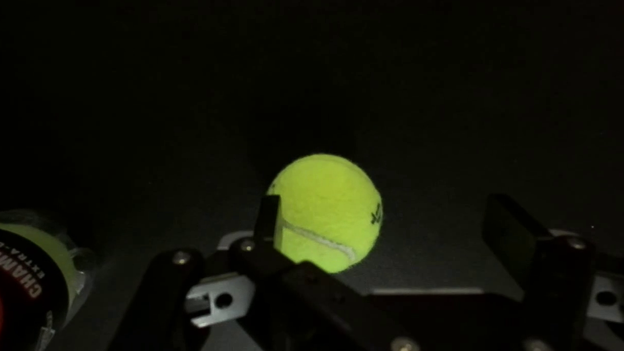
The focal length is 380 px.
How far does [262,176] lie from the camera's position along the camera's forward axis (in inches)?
9.63

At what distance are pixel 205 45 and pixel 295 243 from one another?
5.07 inches

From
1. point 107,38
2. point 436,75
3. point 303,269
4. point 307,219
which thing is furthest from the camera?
point 436,75

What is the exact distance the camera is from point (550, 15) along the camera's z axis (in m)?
0.250

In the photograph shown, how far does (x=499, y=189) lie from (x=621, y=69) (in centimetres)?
12.0

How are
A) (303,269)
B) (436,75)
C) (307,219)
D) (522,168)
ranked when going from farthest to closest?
(522,168)
(436,75)
(307,219)
(303,269)

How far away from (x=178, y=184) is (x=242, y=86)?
7.3 cm

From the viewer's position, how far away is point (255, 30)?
0.226 metres

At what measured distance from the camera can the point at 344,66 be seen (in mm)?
238

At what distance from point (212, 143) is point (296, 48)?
79 millimetres

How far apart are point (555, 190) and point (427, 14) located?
16.2 cm

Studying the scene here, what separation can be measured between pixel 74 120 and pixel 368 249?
185mm

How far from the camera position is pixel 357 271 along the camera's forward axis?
0.269 m

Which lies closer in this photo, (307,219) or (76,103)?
(307,219)

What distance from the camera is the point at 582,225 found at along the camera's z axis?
0.288m

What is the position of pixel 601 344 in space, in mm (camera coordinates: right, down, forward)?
(234, 137, 303)

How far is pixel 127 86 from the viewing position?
0.222 meters

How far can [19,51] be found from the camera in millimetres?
210

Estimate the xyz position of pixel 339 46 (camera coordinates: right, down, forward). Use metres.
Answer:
(0.017, -0.080, 0.235)

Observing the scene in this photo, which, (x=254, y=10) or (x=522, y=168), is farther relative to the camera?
(x=522, y=168)

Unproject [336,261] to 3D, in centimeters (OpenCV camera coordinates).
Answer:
(1.2, 4.4, 19.4)

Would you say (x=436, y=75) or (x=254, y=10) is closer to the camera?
(x=254, y=10)

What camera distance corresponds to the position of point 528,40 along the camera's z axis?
25.1cm
